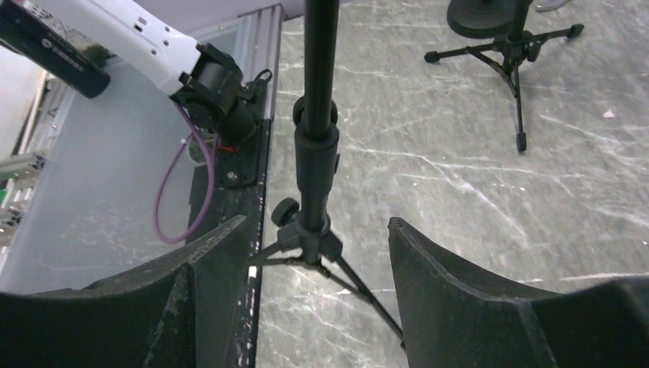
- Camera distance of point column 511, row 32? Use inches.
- 14.8 inches
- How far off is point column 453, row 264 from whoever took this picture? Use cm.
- 9.0 centimeters
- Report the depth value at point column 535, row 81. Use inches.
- 16.9 inches
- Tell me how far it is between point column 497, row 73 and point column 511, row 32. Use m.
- 0.079 meters
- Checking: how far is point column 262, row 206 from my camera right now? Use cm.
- 47.0 centimeters
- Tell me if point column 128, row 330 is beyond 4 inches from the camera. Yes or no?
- No
